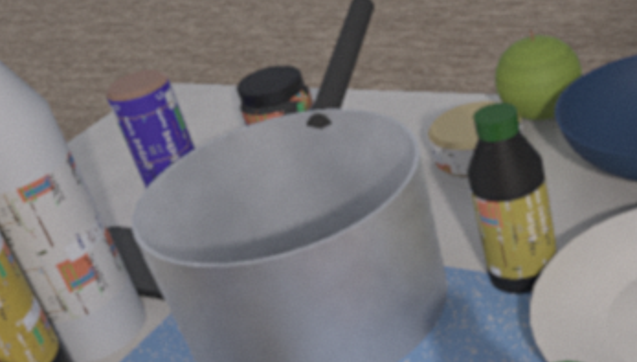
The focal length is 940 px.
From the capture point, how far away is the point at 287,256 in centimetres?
56.9

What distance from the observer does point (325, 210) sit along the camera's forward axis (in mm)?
778

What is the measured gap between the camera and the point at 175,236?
0.716 metres

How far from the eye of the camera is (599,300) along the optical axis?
2.026 feet

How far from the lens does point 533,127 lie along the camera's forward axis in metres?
0.866

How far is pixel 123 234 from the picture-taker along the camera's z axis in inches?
34.45

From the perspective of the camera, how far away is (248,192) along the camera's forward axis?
29.97 inches
